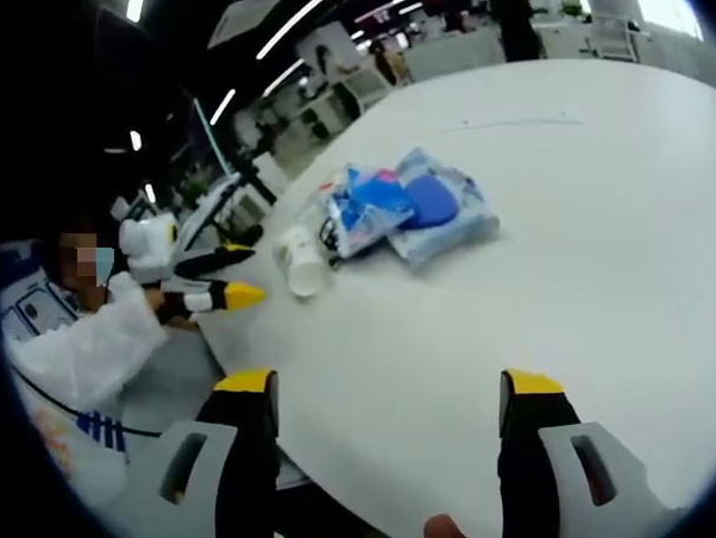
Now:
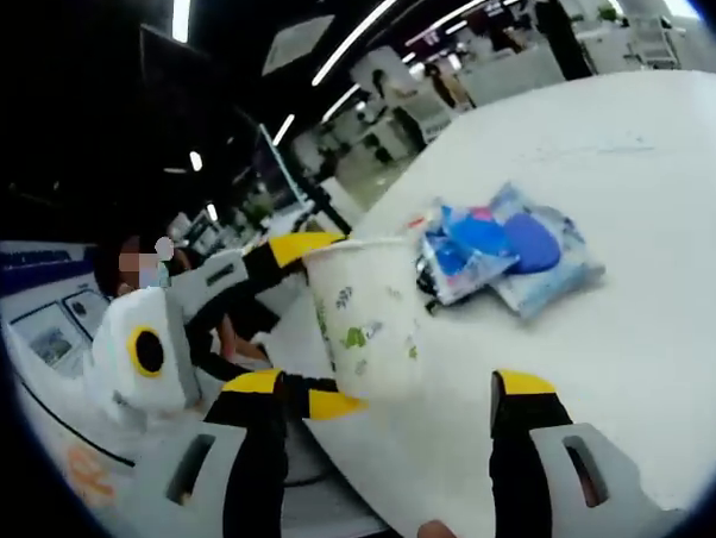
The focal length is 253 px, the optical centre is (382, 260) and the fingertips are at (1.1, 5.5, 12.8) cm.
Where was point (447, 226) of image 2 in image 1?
[351, 188]
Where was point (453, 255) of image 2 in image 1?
[354, 213]
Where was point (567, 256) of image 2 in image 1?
[464, 212]
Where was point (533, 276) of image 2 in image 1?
[428, 230]
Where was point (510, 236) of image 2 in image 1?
[411, 195]
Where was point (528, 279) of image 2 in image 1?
[423, 232]
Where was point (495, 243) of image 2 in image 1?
[393, 201]
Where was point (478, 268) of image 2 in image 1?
[372, 222]
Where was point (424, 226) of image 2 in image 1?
[332, 189]
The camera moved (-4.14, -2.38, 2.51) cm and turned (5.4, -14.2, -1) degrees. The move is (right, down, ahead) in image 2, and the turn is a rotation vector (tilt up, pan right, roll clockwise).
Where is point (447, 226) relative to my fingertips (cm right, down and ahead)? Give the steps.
Match in image 1: (351, 188)
Lens distortion: too large to triangulate
Estimated depth: about 32.5 cm
Right of the camera: about 8.7 cm
Down from the camera: about -4.5 cm
Offset = (right, down, depth) - fingertips = (8.7, -4.5, 32.5) - (1.1, 5.5, 12.8) = (7.6, -10.0, 19.7) cm
Would closing now pinch that exact spot? no
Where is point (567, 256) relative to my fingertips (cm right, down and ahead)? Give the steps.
Match in image 1: (464, 212)
Lens distortion: too large to triangulate
Estimated depth: about 21.6 cm
Right of the camera: about 19.7 cm
Down from the camera: about -0.4 cm
Offset = (right, down, depth) - fingertips = (19.7, -0.4, 21.6) - (1.1, 5.5, 12.8) = (18.6, -5.9, 8.8) cm
Would closing now pinch that exact spot? no
